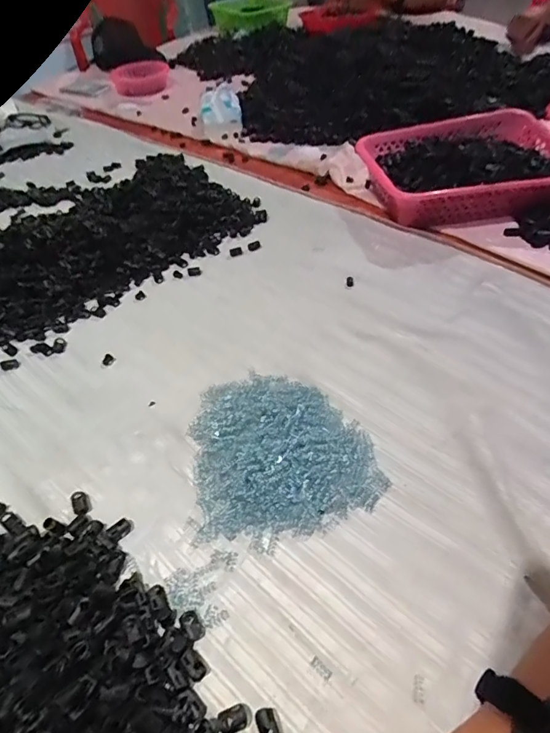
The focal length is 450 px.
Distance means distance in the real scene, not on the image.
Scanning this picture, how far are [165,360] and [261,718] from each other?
1.232 feet

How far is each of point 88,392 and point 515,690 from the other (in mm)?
474

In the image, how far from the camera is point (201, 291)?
0.646 m

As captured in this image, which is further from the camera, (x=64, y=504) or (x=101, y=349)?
(x=101, y=349)

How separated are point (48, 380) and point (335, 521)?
375mm

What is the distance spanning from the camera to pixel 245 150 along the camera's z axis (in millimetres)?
920

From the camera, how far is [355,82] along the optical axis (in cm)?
100.7

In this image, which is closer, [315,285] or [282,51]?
[315,285]

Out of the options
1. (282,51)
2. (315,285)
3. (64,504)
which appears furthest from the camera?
(282,51)

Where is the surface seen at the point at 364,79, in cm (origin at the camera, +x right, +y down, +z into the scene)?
(20.2, -64.8, 102.2)

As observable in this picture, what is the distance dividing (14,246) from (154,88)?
83.5cm

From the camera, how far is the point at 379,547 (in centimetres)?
38.9

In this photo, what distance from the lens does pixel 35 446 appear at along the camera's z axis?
1.554ft

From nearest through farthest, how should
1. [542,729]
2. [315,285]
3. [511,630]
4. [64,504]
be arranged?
[542,729] < [511,630] < [64,504] < [315,285]

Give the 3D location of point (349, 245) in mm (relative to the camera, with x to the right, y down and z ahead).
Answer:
(112, -182, 681)

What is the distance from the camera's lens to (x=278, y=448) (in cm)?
44.0

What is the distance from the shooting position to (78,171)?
924 mm

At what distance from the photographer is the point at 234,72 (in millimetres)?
1227

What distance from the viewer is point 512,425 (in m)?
0.465

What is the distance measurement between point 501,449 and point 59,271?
1.955 feet

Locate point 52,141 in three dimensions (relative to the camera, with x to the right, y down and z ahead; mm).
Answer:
(-510, -517, 1039)

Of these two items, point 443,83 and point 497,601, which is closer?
point 497,601

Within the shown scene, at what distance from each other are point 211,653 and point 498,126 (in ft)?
2.908
